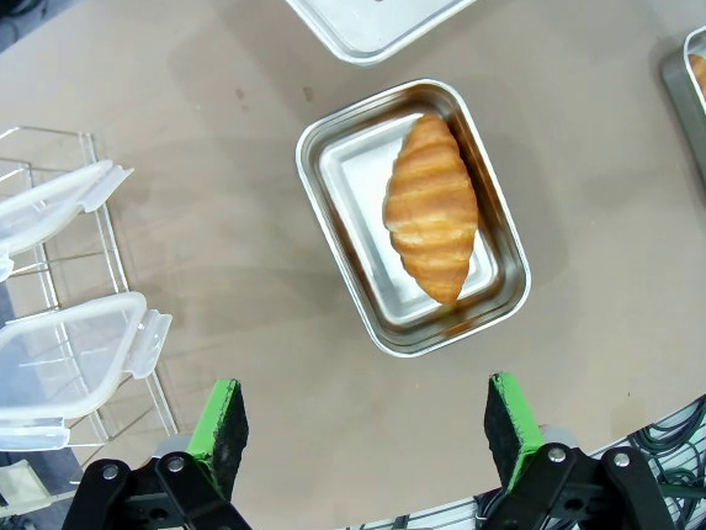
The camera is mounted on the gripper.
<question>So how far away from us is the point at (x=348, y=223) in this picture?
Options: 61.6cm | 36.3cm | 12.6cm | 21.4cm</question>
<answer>36.3cm</answer>
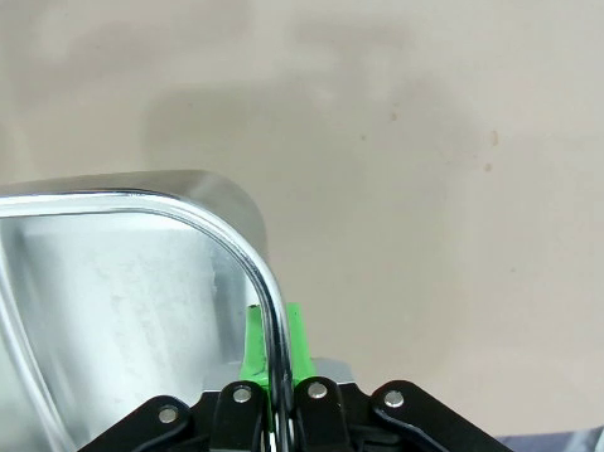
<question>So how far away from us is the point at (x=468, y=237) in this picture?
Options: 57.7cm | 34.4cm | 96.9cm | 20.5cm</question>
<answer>34.4cm</answer>
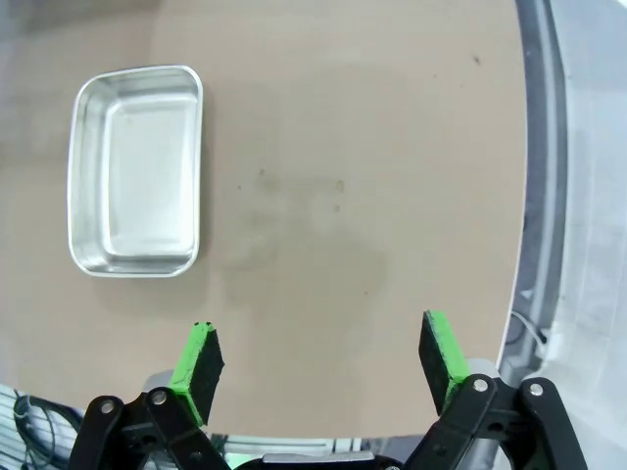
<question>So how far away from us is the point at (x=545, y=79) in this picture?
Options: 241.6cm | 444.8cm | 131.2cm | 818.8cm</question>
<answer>131.2cm</answer>
